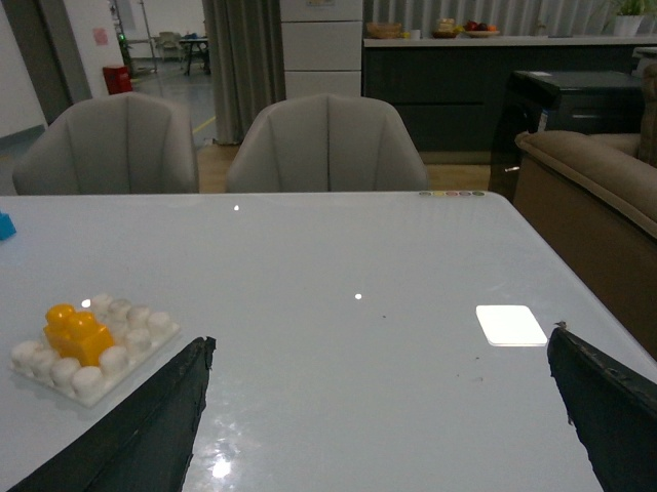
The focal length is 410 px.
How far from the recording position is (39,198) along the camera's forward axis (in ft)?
2.892

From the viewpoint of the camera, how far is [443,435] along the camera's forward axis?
1.231 feet

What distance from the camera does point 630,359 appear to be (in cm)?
45.4

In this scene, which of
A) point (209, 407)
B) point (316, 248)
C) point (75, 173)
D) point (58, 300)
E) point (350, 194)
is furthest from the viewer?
point (75, 173)

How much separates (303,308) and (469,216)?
1.338 ft

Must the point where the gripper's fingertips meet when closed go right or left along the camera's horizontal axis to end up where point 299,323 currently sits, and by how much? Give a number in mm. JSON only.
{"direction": "left", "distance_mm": 45}

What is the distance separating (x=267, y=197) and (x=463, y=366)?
1.866 ft

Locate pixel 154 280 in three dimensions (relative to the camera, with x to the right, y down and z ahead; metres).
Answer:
(-0.257, 0.043, 0.600)

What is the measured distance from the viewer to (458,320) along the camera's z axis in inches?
20.35

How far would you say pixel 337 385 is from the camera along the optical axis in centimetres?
42.5

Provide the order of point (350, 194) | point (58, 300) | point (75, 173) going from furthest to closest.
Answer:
point (75, 173), point (350, 194), point (58, 300)

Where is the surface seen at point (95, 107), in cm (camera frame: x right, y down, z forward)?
(-57.0, -35.3, 99.2)

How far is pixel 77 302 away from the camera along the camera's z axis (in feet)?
1.807

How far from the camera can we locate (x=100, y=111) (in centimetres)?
99.1

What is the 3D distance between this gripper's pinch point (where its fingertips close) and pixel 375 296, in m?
0.467

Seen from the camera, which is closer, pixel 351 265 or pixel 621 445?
pixel 621 445

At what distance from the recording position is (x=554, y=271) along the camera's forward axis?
0.611m

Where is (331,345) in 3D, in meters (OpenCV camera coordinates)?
(0.002, 0.111, 0.477)

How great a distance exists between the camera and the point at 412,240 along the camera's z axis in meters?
0.699

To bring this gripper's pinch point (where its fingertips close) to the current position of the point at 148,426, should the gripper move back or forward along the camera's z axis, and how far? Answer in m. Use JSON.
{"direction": "back", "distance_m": 0.028}

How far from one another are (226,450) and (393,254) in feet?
1.293

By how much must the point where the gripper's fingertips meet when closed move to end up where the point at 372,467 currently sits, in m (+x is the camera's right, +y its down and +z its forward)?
(0.029, 0.164, 0.249)

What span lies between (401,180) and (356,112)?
0.197 m

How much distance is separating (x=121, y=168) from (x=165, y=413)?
1085 millimetres

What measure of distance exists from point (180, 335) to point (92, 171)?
2.413ft

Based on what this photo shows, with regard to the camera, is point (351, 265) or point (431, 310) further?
point (351, 265)
